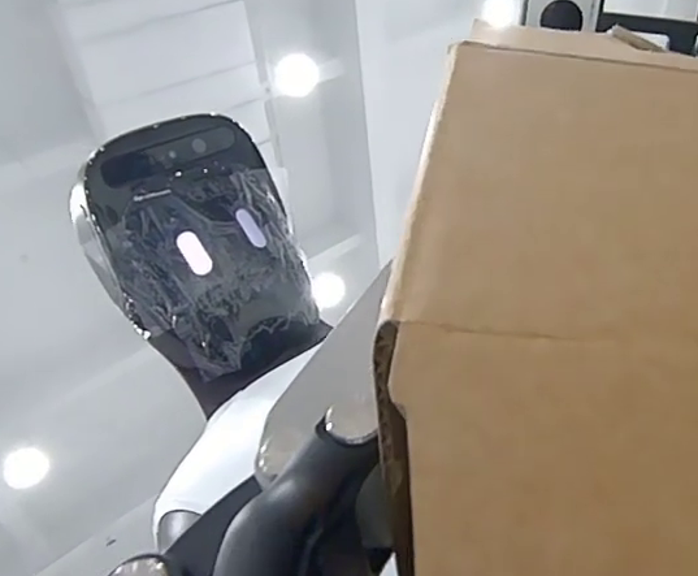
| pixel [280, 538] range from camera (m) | 0.08 |
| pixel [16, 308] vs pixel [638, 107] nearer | pixel [638, 107] |
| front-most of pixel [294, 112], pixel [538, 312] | pixel [538, 312] |
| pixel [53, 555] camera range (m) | 4.70 |
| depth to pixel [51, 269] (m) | 4.16 |
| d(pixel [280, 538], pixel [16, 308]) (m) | 4.50 |
